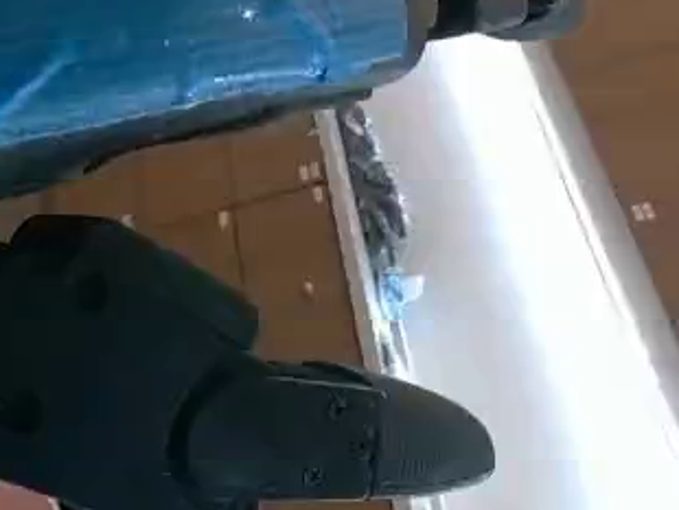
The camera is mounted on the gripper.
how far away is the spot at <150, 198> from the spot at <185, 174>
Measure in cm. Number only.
12.0
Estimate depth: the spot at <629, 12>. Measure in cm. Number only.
237.9
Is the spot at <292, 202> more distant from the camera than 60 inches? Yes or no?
yes
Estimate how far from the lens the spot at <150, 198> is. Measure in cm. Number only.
246.4
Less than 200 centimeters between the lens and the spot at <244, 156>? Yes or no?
no
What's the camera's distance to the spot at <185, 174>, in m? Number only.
2.499
